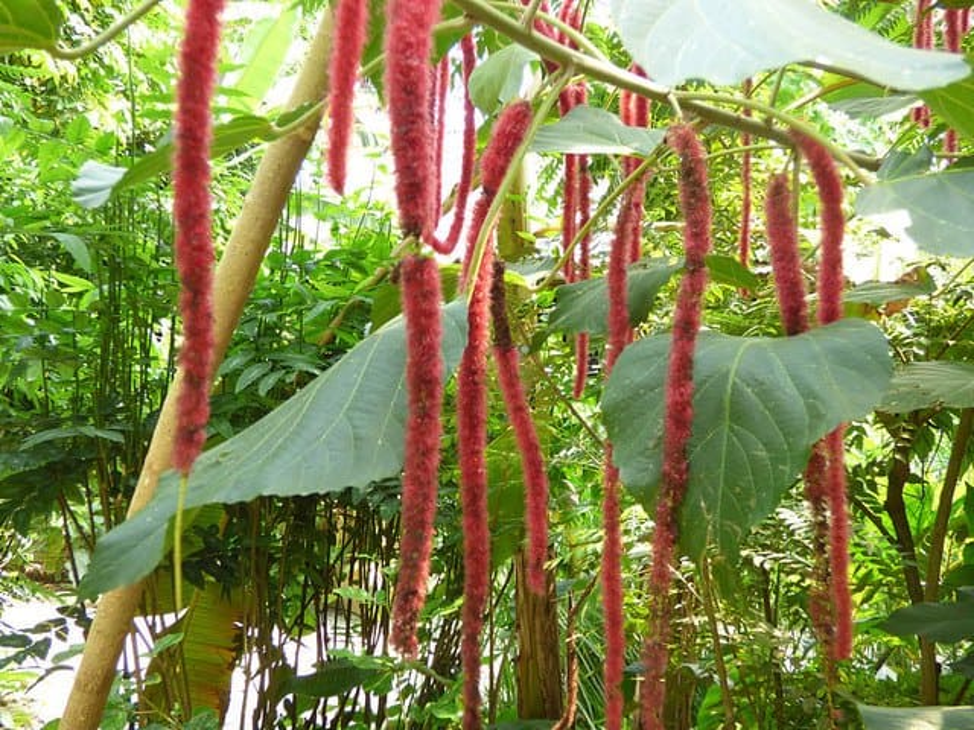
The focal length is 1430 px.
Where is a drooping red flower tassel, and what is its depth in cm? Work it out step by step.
Location: (834, 440)
Edges: (811, 139), (843, 654)
Apparent size = √((843 - 811)² + (654 - 139)²) = 516 px
Actual size ≈ 27.0 cm
Depth = focal length · actual size / apparent size = 1430 · 27.0 / 516 = 74.8 cm
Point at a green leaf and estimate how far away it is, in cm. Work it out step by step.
Location: (291, 447)
Edges: (81, 584), (464, 338)
Apparent size = √((464 - 81)² + (584 - 338)²) = 455 px
Actual size ≈ 23.8 cm
Depth = focal length · actual size / apparent size = 1430 · 23.8 / 455 = 74.8 cm
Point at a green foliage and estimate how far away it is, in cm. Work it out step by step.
Location: (740, 418)
Edges: (621, 476), (886, 349)
Apparent size = √((886 - 621)² + (476 - 349)²) = 294 px
Actual size ≈ 15.3 cm
Depth = focal length · actual size / apparent size = 1430 · 15.3 / 294 = 74.4 cm
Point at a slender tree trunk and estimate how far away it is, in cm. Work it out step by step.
Location: (224, 321)
Edges: (72, 729), (327, 17)
Apparent size = √((327 - 72)² + (729 - 17)²) = 756 px
Actual size ≈ 57.6 cm
Depth = focal length · actual size / apparent size = 1430 · 57.6 / 756 = 109.0 cm
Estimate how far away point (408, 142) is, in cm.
56.6
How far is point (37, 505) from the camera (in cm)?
142.3
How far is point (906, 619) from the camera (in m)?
1.113
